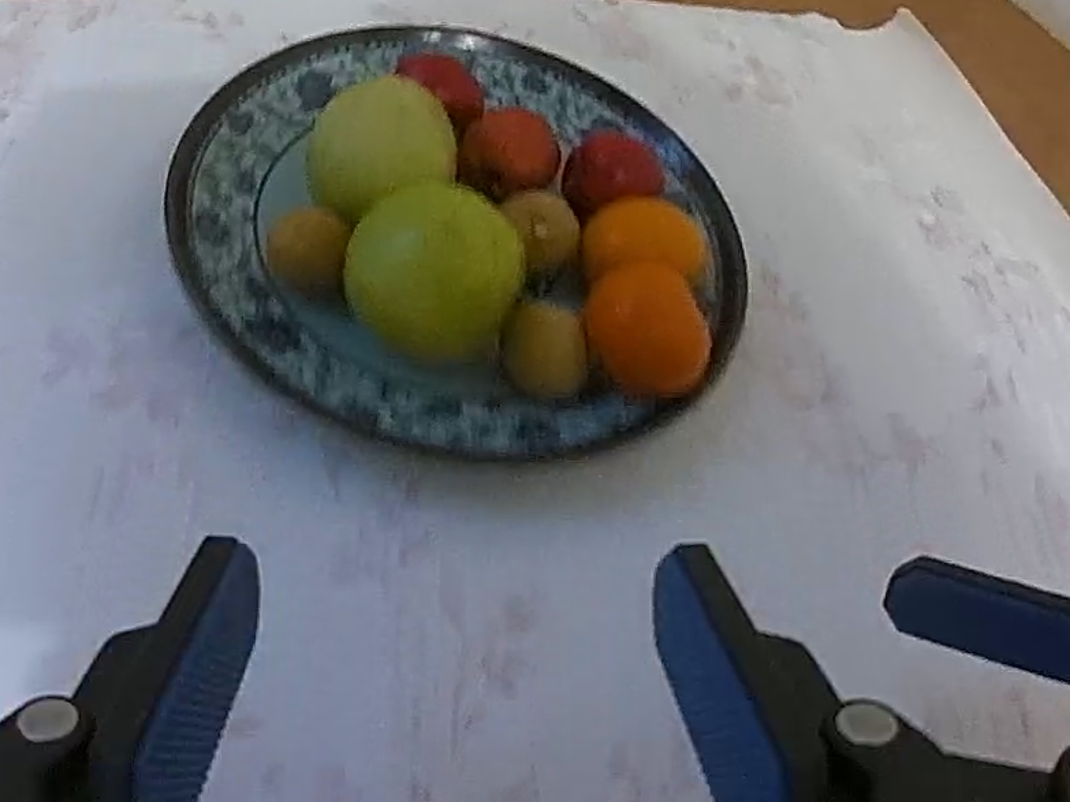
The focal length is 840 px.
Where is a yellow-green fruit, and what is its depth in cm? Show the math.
Location: (306, 249)
Endpoints: (297, 289), (312, 207)
Size in pixels = sqrt((312 - 297)**2 + (289 - 207)**2) = 83 px
Physical size ~ 2.2 cm
Depth = focal length * physical size / size in pixels = 840 * 2.2 / 83 = 22.3 cm
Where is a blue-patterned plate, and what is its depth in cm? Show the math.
Location: (238, 161)
Endpoints: (170, 171), (744, 314)
Size in pixels = sqrt((744 - 170)**2 + (314 - 171)**2) = 592 px
Physical size ~ 17.3 cm
Depth = focal length * physical size / size in pixels = 840 * 17.3 / 592 = 24.5 cm
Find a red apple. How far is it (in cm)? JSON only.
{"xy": [511, 149], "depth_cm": 24.2}
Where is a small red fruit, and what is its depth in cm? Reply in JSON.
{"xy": [610, 168], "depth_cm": 24.6}
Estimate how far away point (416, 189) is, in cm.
20.4
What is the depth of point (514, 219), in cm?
23.4
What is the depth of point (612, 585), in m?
0.200
